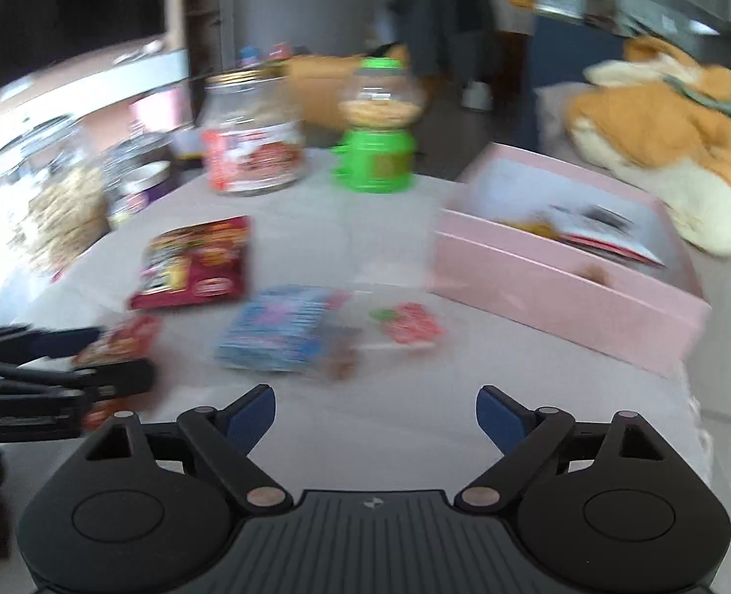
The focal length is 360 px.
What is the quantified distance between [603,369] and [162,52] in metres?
2.500

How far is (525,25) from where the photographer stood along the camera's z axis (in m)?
3.141

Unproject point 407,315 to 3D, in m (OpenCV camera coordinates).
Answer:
(0.027, 0.012, 0.235)

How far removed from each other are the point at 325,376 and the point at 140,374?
0.350 feet

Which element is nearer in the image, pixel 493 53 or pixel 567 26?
pixel 567 26

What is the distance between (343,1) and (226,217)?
170.36 inches

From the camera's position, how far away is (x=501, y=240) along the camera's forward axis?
0.214 metres

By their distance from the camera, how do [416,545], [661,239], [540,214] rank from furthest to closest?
[540,214] > [661,239] > [416,545]

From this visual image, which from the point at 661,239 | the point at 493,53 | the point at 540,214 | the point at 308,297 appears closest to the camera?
the point at 308,297

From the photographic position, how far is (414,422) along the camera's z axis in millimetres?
181

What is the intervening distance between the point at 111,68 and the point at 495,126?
2825mm

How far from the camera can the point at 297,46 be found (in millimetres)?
2898

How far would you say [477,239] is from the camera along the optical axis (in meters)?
0.222

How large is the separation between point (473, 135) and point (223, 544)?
9.406 ft

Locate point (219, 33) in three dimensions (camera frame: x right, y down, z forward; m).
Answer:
(-1.024, -1.841, 1.893)

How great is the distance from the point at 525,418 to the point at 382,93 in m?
0.349

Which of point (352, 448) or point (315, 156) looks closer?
point (352, 448)

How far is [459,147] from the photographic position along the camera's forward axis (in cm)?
221.8

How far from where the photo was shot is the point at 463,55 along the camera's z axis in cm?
109.2

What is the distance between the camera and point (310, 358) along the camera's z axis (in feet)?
0.639

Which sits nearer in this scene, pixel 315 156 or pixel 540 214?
pixel 540 214

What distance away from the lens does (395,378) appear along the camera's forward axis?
203mm

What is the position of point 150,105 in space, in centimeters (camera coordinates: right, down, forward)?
(-128.8, -114.5, 166.9)
